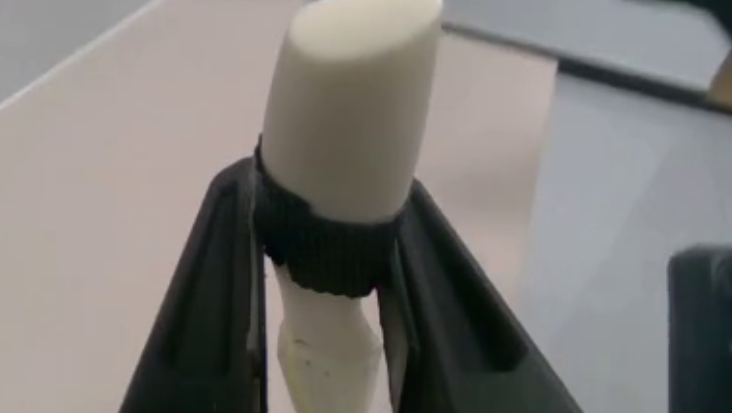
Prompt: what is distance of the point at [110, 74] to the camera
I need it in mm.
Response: roughly 774 mm

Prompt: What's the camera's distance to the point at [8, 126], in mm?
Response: roughly 656 mm

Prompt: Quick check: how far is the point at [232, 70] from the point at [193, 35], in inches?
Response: roughly 4.4 in

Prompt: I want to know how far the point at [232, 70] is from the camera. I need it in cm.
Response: roughly 83.4 cm

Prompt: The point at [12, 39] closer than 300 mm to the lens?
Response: no

